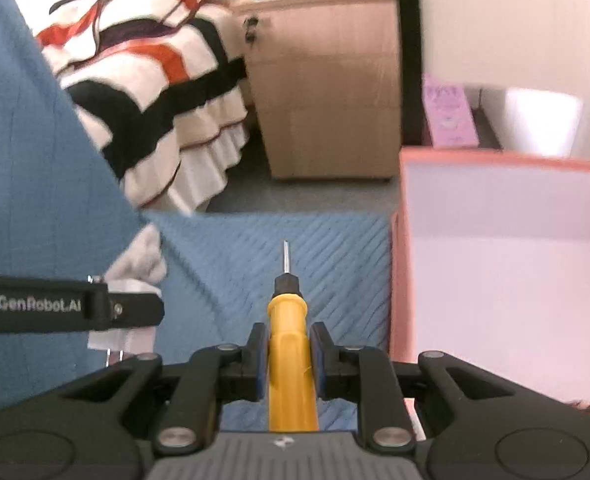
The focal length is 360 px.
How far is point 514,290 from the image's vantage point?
0.347m

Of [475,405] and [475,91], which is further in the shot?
[475,91]

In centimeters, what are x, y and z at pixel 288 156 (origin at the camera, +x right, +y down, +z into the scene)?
(-2.0, -25.4, 110.0)

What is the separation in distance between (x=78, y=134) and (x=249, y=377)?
458mm

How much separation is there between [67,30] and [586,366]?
4.346 feet

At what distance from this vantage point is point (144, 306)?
0.583ft

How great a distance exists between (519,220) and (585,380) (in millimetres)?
201

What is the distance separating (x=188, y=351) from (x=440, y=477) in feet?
1.154

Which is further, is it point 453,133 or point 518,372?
point 453,133

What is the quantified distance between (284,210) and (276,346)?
990 millimetres

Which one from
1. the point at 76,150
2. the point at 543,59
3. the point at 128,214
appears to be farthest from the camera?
the point at 128,214

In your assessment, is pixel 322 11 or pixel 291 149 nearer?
pixel 322 11

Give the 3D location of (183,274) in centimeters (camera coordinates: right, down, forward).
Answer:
(-13.8, 4.2, 43.8)

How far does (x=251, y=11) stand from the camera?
0.765 meters

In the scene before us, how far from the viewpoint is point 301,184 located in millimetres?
1178

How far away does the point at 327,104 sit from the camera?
94.5 centimetres

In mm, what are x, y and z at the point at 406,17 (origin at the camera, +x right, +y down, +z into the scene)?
(101, -201, 276)

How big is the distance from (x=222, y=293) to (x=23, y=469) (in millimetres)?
369

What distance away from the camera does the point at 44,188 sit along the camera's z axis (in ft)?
1.210

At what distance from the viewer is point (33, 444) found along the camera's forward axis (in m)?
0.044

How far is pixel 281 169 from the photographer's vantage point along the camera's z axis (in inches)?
44.91

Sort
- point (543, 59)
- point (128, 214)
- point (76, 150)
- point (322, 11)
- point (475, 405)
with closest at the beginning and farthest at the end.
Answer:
1. point (475, 405)
2. point (543, 59)
3. point (76, 150)
4. point (128, 214)
5. point (322, 11)

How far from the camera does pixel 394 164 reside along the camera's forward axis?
1.054m
